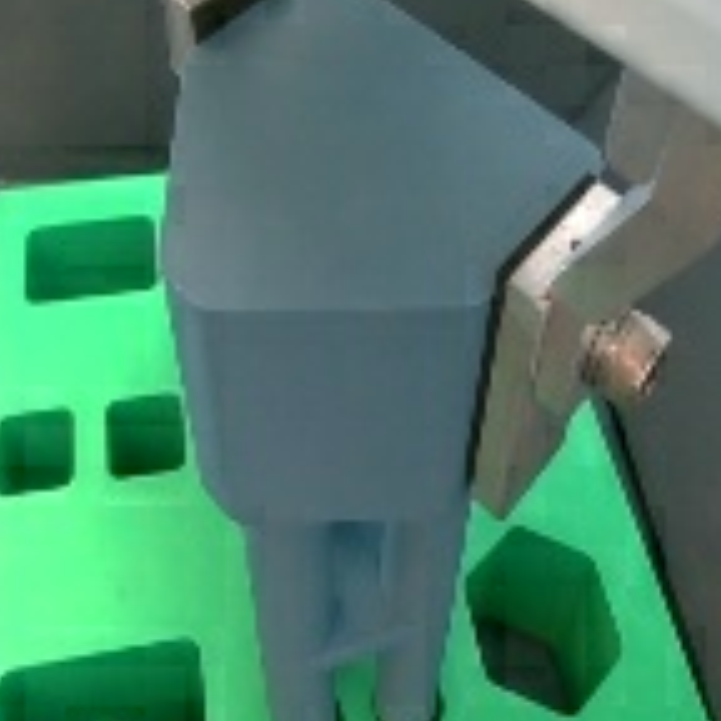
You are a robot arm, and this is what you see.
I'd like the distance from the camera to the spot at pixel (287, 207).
Approximately 4.8 inches
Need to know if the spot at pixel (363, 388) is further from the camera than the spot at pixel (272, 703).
No
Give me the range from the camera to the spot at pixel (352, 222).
Approximately 4.8 inches
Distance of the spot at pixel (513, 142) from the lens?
Approximately 5.1 inches
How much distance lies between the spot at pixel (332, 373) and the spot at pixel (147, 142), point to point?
Approximately 13.2 inches
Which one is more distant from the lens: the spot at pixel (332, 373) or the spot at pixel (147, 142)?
The spot at pixel (147, 142)
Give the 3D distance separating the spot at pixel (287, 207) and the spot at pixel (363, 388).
Approximately 0.9 inches
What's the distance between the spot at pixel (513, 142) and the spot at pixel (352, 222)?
Approximately 1.2 inches
